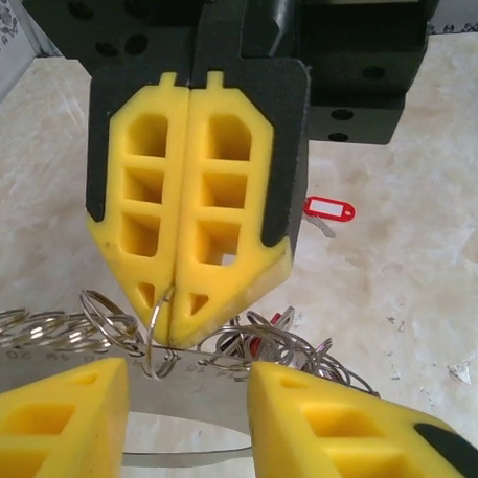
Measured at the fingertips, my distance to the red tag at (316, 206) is thirty-three centimetres.
